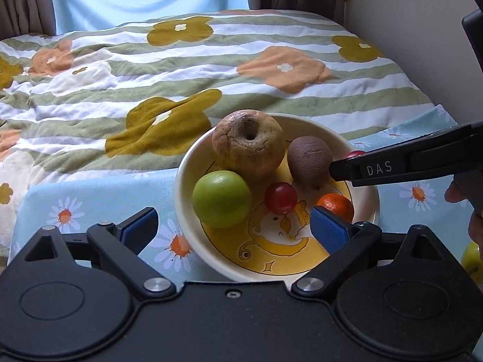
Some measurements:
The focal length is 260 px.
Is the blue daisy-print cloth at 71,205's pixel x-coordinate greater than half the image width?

no

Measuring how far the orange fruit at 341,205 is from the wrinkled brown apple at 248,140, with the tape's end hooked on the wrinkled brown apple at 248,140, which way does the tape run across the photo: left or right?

right

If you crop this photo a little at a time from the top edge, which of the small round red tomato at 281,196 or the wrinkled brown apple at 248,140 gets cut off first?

the wrinkled brown apple

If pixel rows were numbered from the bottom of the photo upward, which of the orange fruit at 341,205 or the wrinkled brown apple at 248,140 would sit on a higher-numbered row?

the wrinkled brown apple

